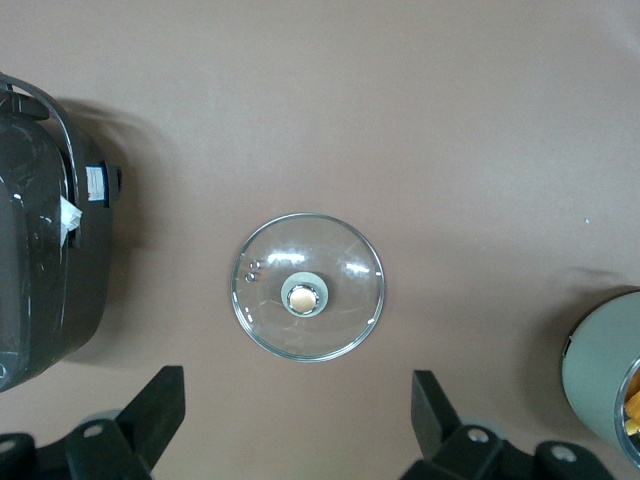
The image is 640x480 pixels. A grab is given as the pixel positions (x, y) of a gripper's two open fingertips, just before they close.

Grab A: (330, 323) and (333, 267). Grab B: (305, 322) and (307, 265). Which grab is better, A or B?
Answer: B

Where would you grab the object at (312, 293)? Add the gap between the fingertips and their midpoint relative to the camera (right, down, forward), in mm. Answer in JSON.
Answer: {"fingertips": [[276, 286], [333, 301]], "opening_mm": 89, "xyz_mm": [-27, 74, 586]}

